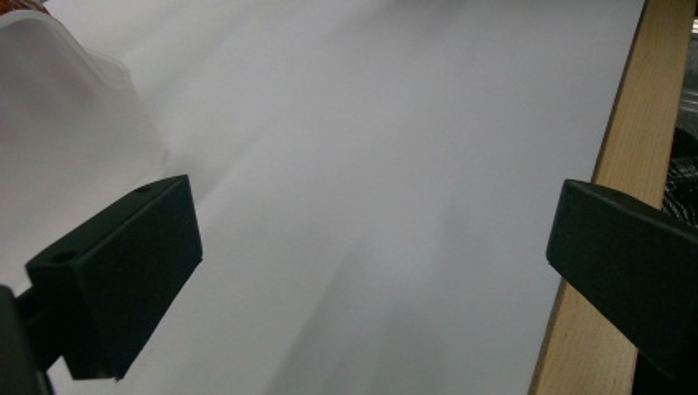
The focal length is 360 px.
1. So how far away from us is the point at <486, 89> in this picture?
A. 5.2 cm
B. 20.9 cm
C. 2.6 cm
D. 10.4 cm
B
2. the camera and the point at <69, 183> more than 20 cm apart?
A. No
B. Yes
A
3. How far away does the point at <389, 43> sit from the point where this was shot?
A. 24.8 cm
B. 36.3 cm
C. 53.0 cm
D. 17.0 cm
A
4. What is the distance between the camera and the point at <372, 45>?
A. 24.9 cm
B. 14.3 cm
A
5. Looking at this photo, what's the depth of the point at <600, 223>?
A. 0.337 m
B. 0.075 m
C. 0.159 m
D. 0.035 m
B
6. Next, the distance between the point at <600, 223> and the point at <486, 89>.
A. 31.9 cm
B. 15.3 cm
B
